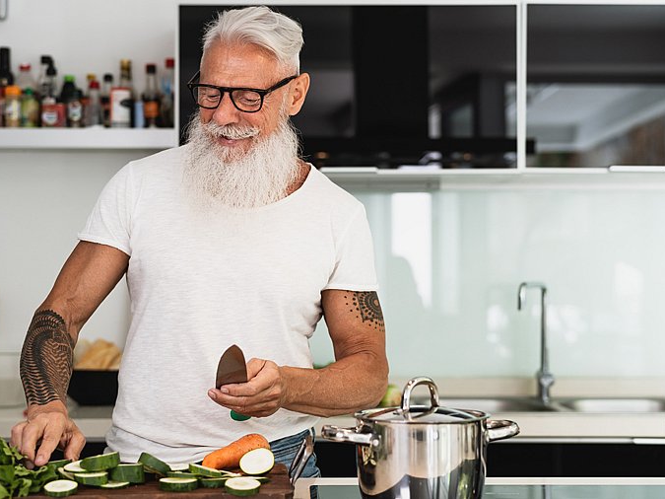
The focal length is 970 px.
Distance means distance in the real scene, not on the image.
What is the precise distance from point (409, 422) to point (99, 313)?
2.26m

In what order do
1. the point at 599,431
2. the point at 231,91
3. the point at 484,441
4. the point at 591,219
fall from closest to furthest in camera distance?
the point at 484,441, the point at 231,91, the point at 599,431, the point at 591,219

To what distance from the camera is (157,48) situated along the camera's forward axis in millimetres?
3376

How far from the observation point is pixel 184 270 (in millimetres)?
1831

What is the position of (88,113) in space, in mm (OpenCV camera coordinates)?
(-808, -448, 3207)

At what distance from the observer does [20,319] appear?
340 cm

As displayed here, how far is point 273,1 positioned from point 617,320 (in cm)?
164

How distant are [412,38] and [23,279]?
1.58 m

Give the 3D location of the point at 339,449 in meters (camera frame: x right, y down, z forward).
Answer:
(0.02, 0.58, 2.82)

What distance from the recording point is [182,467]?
60.5 inches

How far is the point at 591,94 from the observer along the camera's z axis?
10.0 ft

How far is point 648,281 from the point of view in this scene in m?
3.45

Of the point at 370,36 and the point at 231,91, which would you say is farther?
the point at 370,36

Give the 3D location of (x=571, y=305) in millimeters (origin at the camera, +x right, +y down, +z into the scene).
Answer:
(855, 199, 3453)

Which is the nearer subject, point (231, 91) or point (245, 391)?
point (245, 391)

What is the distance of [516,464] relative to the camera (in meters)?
2.86

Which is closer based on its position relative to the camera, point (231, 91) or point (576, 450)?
point (231, 91)

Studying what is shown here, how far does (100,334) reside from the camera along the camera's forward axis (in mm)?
3383

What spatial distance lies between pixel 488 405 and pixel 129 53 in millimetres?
1735

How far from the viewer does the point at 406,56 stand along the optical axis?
3026 mm

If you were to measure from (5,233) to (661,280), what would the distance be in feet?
7.63

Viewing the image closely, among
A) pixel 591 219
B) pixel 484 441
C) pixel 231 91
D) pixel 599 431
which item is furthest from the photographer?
pixel 591 219

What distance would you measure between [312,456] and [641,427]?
136 cm
